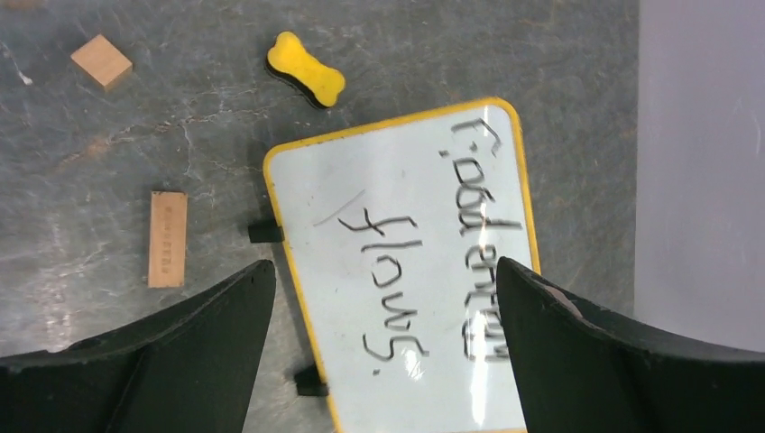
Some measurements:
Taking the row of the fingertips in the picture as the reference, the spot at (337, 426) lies below it.
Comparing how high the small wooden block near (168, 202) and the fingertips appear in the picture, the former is higher.
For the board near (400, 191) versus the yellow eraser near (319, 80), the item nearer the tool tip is the board.
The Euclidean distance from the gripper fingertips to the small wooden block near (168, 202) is 8.9 inches.
